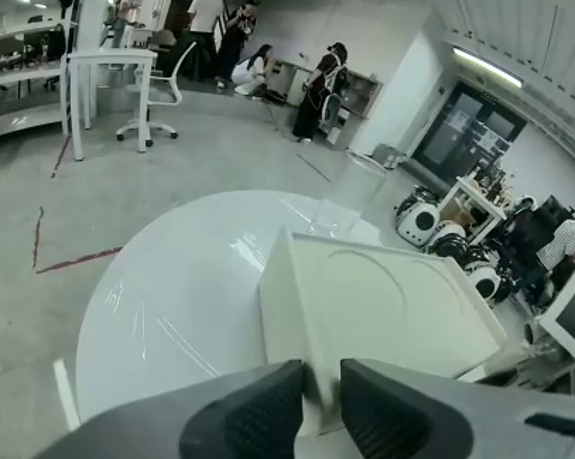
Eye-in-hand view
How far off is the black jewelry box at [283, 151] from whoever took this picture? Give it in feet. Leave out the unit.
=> black jewelry box not found
Point to the clenched box, then give the depth in feet.
=> [386, 308], 0.4ft
How far does the camera sit from the surface at [438, 168]? Give it in feet. Leave out the unit.
=> 15.1
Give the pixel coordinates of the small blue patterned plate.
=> no small blue patterned plate in this image
is the surface at [199, 177] closer than 7ft to the camera
(Y/N)
=> Y
